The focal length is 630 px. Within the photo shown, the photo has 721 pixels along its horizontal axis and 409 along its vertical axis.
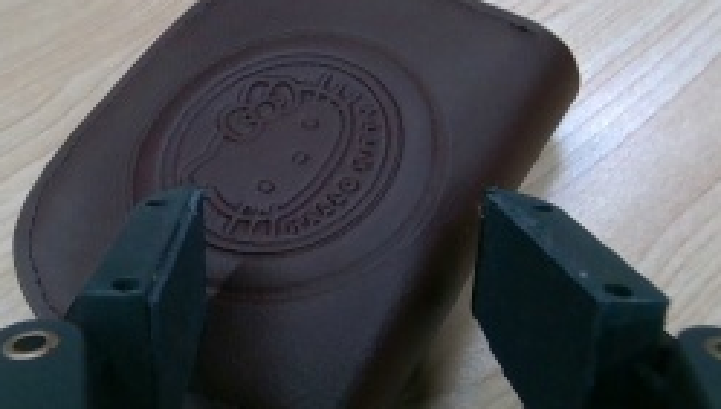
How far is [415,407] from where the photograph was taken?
12.2 centimetres

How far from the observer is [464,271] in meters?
0.119

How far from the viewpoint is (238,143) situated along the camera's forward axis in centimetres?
12.6

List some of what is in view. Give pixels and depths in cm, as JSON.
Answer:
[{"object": "embossed round emblem", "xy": [305, 216], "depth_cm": 11.6}]

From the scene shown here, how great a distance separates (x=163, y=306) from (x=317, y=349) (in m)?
0.037

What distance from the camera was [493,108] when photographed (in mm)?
126

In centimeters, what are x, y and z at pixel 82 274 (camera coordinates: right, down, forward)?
(-5.3, 1.3, 11.4)

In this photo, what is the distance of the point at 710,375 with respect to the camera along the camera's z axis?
0.066 meters

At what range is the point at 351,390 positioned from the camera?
101 mm

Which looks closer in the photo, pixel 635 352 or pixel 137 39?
pixel 635 352

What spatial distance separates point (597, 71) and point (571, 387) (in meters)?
0.107

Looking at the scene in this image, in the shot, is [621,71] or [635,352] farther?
[621,71]

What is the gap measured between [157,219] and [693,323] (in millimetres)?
102

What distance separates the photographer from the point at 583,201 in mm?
143

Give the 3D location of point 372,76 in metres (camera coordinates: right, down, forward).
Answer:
(0.002, -0.026, 0.131)

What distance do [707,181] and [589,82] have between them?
0.116 ft

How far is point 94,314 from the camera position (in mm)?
68

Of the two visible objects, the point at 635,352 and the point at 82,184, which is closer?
the point at 635,352
